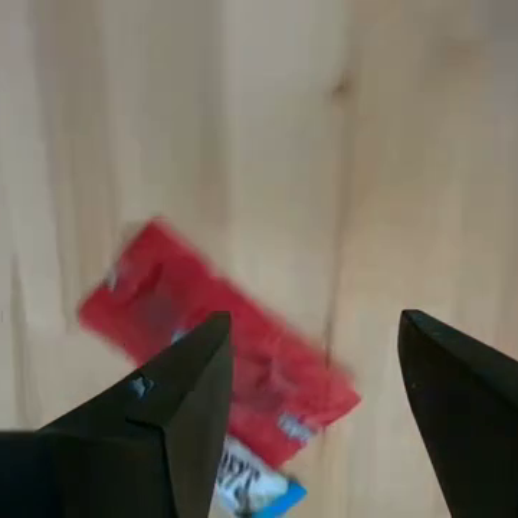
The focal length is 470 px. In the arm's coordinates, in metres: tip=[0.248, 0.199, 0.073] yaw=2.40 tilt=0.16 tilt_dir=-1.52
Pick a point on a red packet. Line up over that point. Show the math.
Red packet: at (261, 357)
Where the gripper would land: (334, 254)
Offset right in the image: about -0.029 m
Offset up in the image: about -0.044 m
Image right, in the arm's axes = (cos(yaw), sin(yaw)) = (cos(2.40), sin(2.40)) = (-0.737, 0.675)
Image up, in the arm's axes = (-sin(yaw), cos(yaw)) = (-0.675, -0.737)
Move = offset right * image right + offset up * image up = -0.029 * (-0.737, 0.675) + (-0.044) * (-0.675, -0.737) = (0.051, 0.013) m
Goal = tip + move = (0.248, 0.199) + (0.051, 0.013) = (0.299, 0.212) m
Distance to move = sqrt(0.051^2 + 0.013^2) = 0.053 m
Lined up before the move (within 0.02 m)? 0.053 >= 0.02, so no
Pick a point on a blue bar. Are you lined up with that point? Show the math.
Blue bar: at (245, 487)
Where the gripper would land: (334, 254)
Offset right in the image: about -0.035 m
Offset up in the image: about -0.101 m
Image right, in the arm's axes = (cos(yaw), sin(yaw)) = (cos(2.40), sin(2.40)) = (-0.737, 0.675)
Image up, in the arm's axes = (-sin(yaw), cos(yaw)) = (-0.675, -0.737)
Move = offset right * image right + offset up * image up = -0.035 * (-0.737, 0.675) + (-0.101) * (-0.675, -0.737) = (0.094, 0.051) m
Goal = tip + move = (0.248, 0.199) + (0.094, 0.051) = (0.342, 0.250) m
Distance to move = sqrt(0.094^2 + 0.051^2) = 0.107 m
Lined up (within 0.02 m)? 0.107 >= 0.02, so no
